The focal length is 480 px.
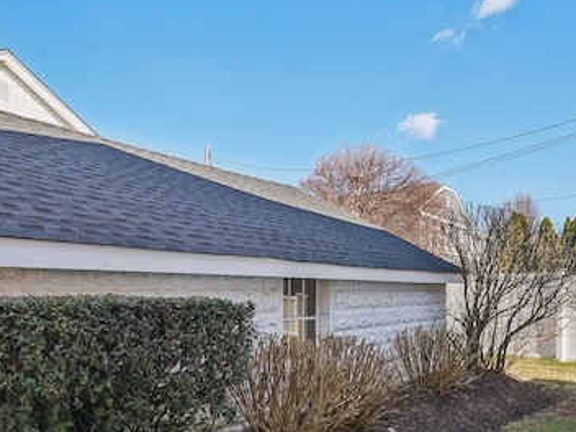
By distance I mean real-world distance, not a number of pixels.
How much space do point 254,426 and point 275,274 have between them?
1.98 m

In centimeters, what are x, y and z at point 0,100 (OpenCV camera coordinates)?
(-949, -380, 1513)

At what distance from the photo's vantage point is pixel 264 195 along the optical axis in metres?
10.5

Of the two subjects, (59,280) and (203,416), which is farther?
(59,280)

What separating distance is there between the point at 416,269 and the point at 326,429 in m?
4.88

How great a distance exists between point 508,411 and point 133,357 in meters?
6.79

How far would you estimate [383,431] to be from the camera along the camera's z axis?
5.56 meters

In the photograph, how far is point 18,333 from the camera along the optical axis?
95.8 inches

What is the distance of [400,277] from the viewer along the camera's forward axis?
8416 mm

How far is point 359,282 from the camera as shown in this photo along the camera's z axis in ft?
25.7

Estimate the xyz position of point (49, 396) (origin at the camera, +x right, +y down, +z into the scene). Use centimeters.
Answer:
(-133, 101, 244)

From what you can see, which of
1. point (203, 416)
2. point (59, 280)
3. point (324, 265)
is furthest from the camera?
point (324, 265)

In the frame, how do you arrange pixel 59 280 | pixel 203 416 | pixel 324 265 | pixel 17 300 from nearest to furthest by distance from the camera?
pixel 17 300 < pixel 203 416 < pixel 59 280 < pixel 324 265

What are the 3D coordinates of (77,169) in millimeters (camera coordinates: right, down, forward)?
(-2816, -617, 6155)

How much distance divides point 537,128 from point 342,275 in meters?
17.6

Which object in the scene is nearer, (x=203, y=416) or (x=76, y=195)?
(x=203, y=416)

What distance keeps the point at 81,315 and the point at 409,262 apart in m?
7.39

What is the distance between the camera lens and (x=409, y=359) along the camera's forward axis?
761 cm

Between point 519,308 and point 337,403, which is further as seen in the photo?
point 519,308

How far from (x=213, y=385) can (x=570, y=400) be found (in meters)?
7.81

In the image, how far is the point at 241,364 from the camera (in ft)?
11.9

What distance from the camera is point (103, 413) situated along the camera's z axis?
2708mm

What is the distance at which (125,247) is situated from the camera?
4.19 metres
